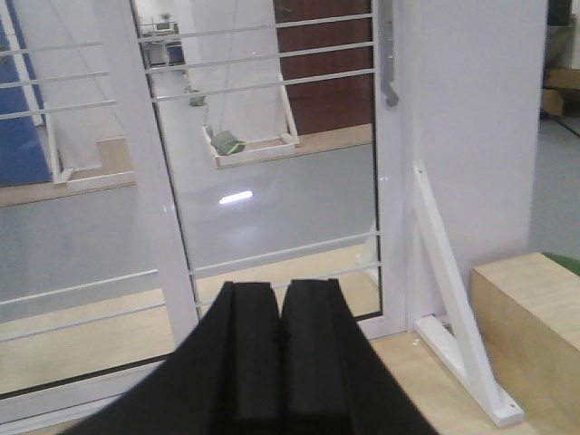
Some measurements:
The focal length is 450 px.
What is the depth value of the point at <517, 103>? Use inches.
50.5
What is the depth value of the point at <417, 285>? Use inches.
55.0
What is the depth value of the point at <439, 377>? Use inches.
49.1
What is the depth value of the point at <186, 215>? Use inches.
46.0
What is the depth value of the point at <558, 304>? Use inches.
46.2
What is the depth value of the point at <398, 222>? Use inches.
51.4
